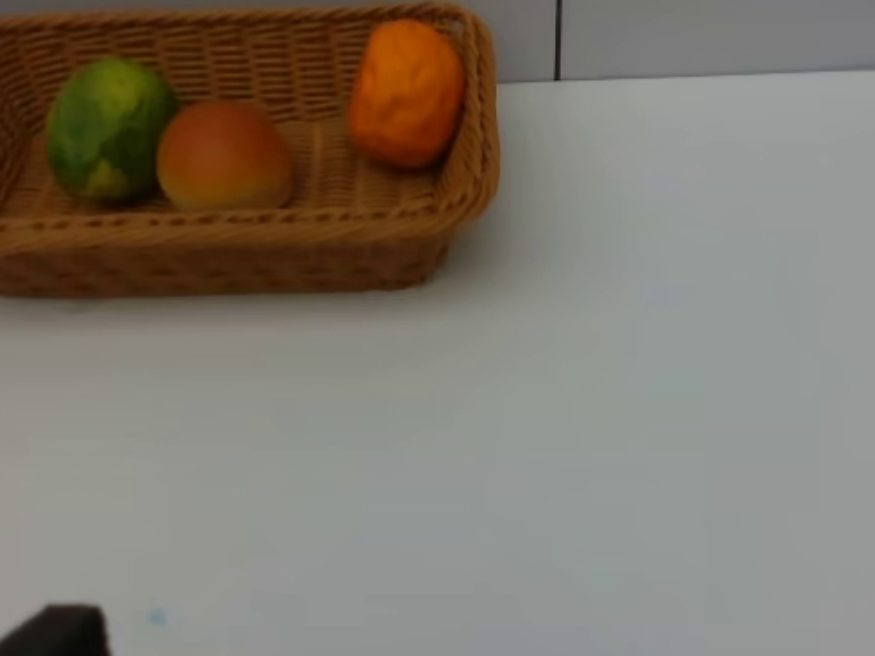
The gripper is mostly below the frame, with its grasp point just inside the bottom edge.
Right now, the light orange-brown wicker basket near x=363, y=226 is 37.8 cm from the gripper tips.
